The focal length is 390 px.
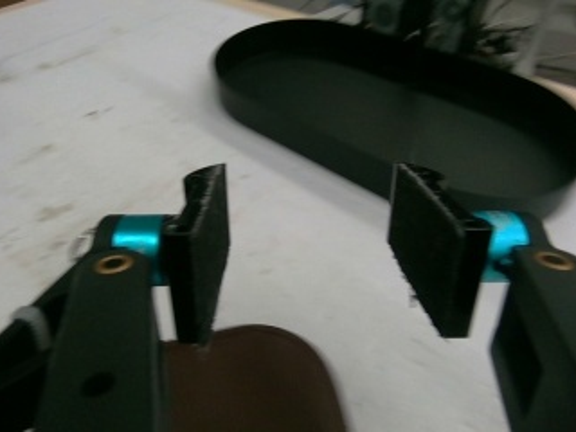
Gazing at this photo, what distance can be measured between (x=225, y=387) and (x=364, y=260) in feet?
0.33

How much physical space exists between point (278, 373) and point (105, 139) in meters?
0.23

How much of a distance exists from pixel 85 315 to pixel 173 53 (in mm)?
405

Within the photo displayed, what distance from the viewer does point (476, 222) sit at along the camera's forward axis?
80 mm

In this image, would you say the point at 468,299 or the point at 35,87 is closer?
the point at 468,299

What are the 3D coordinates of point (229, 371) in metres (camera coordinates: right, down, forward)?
(-0.027, 0.070, 0.176)

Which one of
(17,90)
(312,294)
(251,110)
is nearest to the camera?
(312,294)

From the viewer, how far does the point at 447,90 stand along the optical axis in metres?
0.34

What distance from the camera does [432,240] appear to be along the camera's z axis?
8.9 cm

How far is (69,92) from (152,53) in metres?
0.10

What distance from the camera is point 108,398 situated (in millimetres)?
47

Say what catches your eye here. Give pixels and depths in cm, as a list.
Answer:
- pouch [258,382]: 17.2 cm
- tray [400,108]: 32.5 cm

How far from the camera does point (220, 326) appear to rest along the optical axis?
7.65 inches

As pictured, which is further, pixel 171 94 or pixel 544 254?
pixel 171 94

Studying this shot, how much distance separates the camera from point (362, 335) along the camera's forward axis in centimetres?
19.1

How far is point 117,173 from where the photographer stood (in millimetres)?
274

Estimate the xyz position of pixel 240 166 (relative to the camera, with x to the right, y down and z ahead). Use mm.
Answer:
(-34, -35, 278)

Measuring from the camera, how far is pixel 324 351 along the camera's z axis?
185mm
